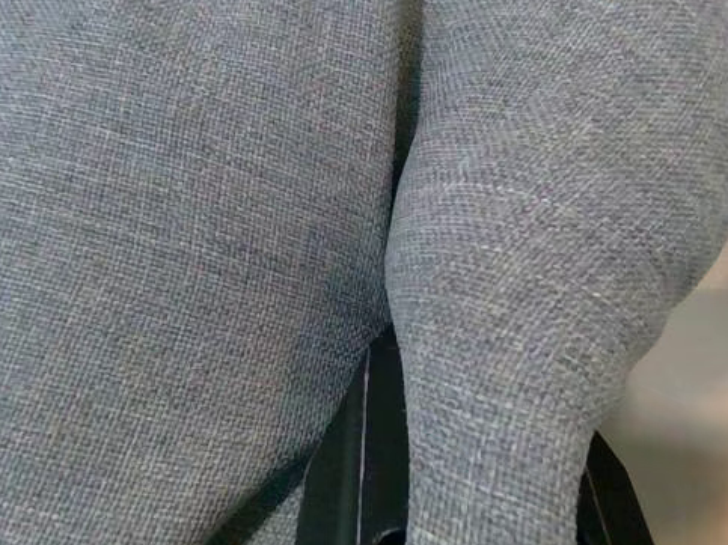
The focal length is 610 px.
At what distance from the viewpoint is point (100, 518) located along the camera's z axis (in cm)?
7.6

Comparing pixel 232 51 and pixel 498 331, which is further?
pixel 232 51

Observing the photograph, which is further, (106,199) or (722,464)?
(722,464)

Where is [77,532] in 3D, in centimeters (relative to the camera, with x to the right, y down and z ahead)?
(-3.4, 3.1, 7.5)

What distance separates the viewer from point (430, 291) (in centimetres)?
7.3

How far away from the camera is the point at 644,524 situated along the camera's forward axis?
63 millimetres

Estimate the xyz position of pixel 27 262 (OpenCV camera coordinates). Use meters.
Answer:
(-0.044, -0.001, 0.083)

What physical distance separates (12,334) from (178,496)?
0.030m

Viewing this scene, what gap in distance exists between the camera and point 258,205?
0.296 ft

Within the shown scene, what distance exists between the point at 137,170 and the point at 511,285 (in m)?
0.054

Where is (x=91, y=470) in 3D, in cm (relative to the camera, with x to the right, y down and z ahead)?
(-3.3, 2.4, 7.7)

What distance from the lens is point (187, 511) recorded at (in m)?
0.079

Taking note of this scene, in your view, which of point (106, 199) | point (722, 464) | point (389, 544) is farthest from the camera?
point (722, 464)

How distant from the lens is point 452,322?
6.9 cm

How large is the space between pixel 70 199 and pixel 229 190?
21mm

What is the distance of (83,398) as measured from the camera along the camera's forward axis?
79 millimetres

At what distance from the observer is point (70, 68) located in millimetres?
91

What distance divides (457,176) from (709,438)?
88.8cm

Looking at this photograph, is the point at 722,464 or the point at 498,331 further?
the point at 722,464

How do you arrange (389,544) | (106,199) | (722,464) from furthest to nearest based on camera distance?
1. (722,464)
2. (106,199)
3. (389,544)

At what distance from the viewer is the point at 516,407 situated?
0.062m

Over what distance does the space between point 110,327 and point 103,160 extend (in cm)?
2.3

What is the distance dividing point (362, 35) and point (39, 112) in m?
0.051
